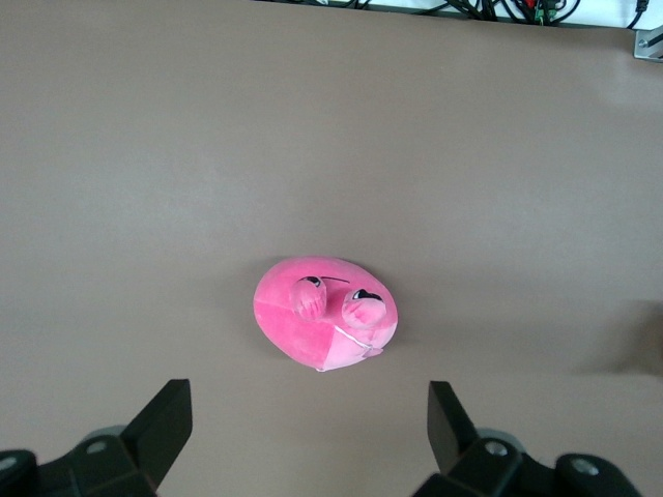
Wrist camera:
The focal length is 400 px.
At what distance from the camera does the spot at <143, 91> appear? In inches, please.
Maybe 22.8 in.
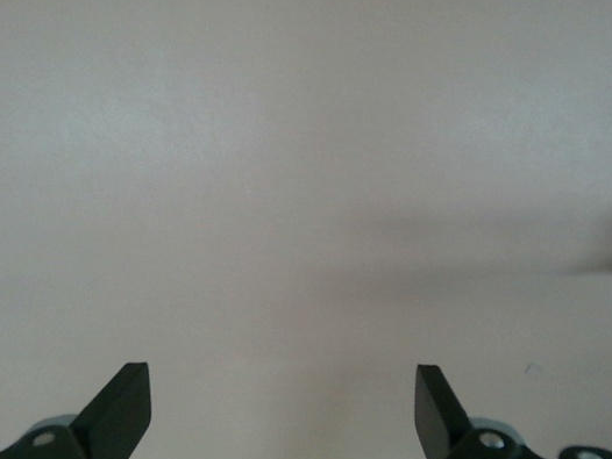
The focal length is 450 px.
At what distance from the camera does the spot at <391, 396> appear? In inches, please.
Maybe 26.5 in.
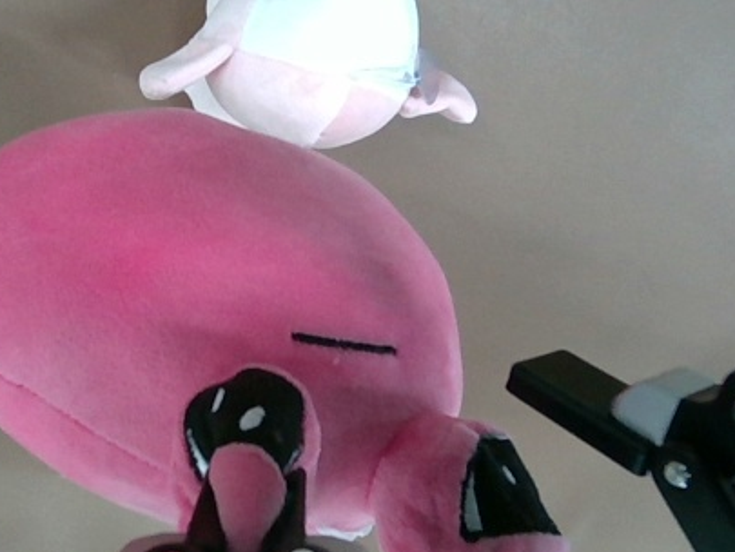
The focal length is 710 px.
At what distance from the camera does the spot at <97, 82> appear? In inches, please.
Maybe 16.6 in.
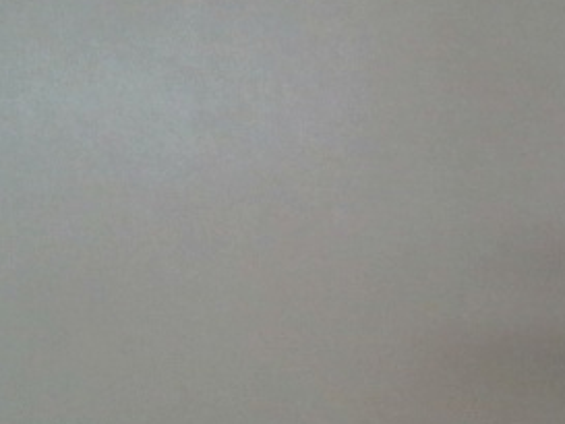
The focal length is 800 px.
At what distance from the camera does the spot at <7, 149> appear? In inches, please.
Maybe 26.2 in.
